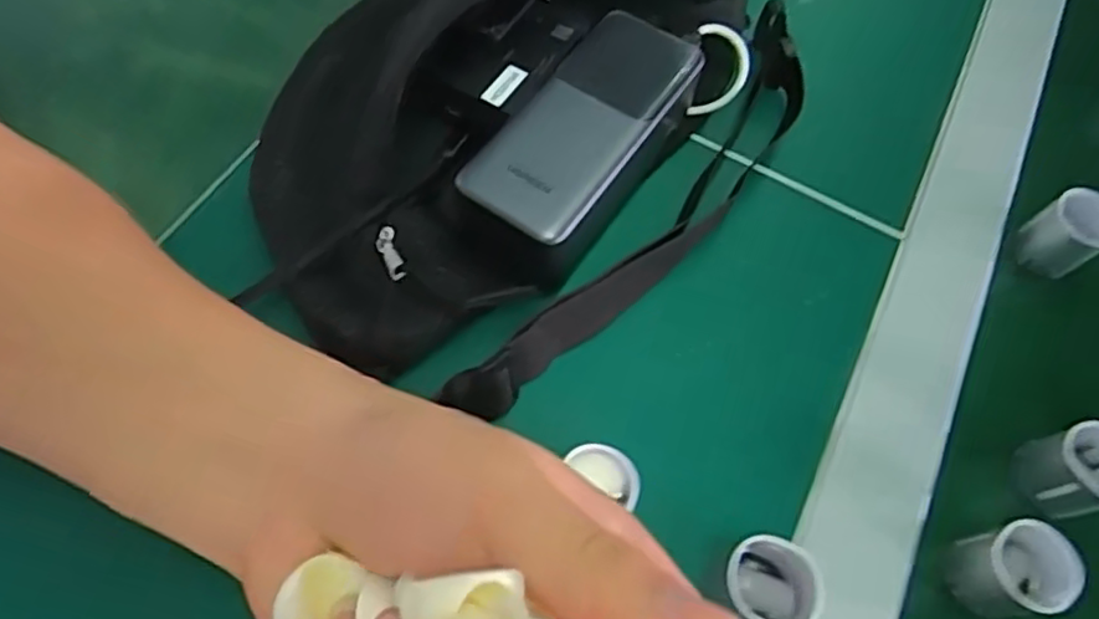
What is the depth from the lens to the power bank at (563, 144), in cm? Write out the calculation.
Edges: (659, 28), (501, 221)
Actual size across the line of sight ≈ 11.0 cm
Apparent size = √((659 − 501)² + (221 − 28)²) = 249 px
Focal length ≈ 760 px
Depth = focal length × actual size ÷ apparent size = 760 × 11.0 ÷ 249 = 33.6 cm
